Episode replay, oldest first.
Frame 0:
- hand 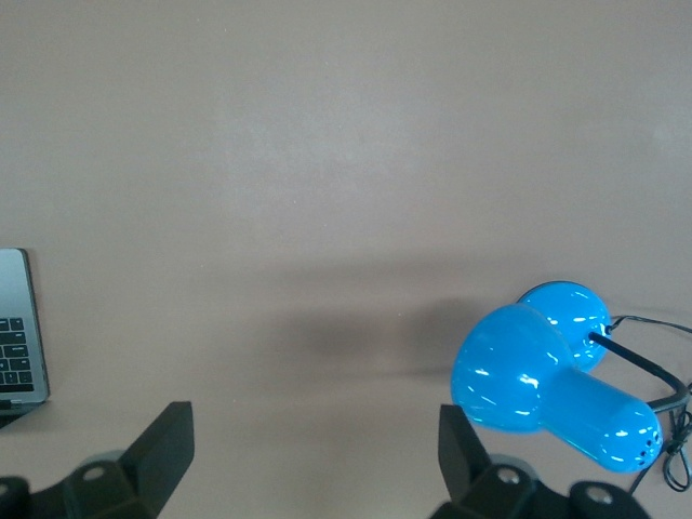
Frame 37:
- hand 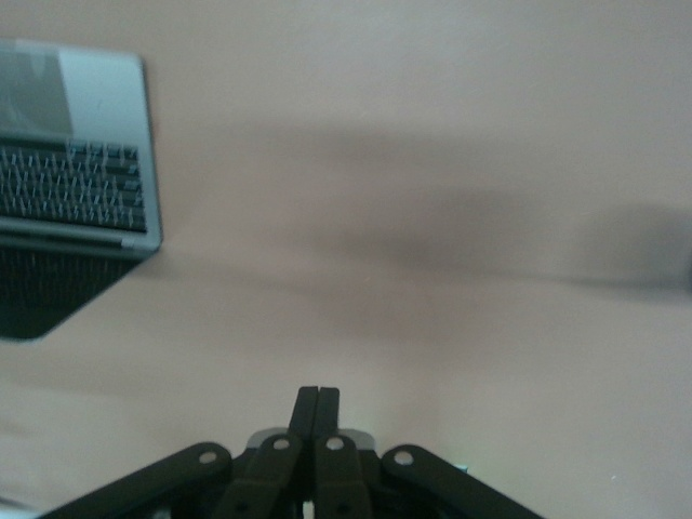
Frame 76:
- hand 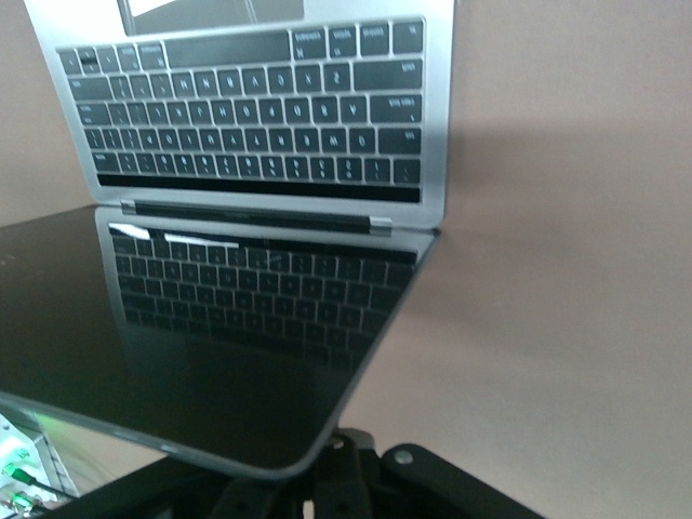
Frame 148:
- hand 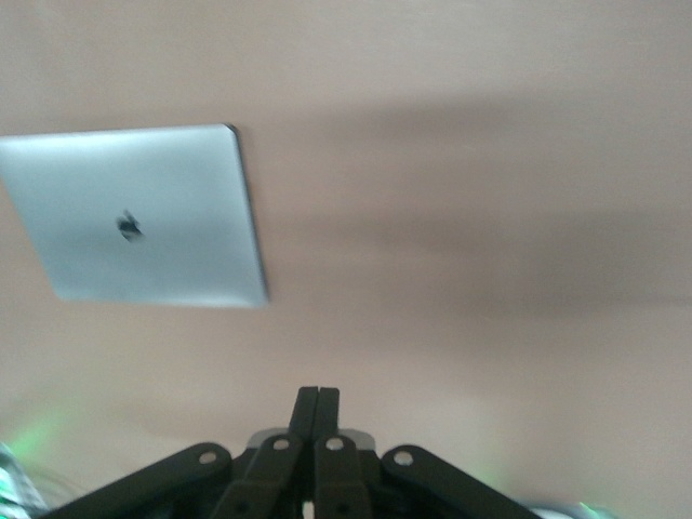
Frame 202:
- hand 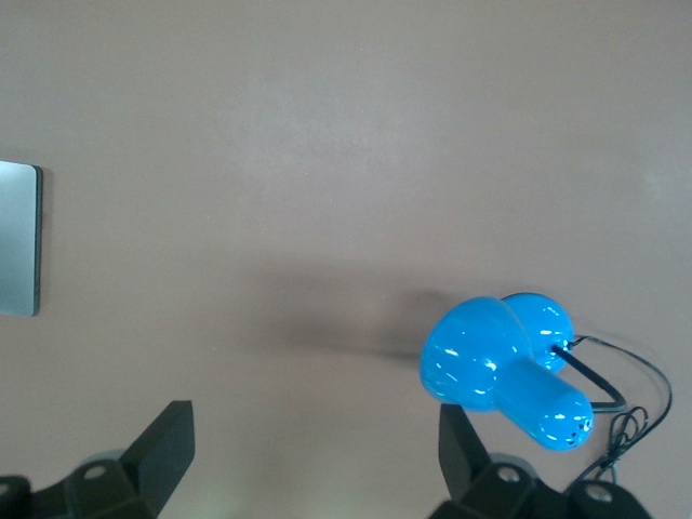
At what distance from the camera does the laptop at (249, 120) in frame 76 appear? 28 centimetres.
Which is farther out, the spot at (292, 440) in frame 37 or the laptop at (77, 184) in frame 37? The laptop at (77, 184) in frame 37.
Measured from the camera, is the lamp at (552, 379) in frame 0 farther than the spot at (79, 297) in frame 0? No.
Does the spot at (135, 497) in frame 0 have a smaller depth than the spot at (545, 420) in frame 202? Yes.
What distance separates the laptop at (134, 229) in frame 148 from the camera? 49 centimetres.
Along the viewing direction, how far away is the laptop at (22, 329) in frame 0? 55 centimetres.
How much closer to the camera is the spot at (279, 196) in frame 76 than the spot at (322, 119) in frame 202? 26 centimetres.
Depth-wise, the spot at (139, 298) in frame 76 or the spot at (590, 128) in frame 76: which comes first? The spot at (139, 298) in frame 76.
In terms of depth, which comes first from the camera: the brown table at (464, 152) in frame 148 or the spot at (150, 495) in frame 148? The spot at (150, 495) in frame 148.
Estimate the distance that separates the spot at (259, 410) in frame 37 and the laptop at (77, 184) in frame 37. 39 centimetres.
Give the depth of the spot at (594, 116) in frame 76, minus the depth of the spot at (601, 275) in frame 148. -20 centimetres.
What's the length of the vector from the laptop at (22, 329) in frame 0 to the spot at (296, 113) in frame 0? 46 centimetres.
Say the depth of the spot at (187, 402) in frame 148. 62 centimetres.
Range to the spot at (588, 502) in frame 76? 33 centimetres.
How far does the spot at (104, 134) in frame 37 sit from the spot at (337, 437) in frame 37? 46 centimetres.
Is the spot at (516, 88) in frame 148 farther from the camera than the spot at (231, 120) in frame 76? Yes.
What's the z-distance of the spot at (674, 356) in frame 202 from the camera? 62 centimetres.
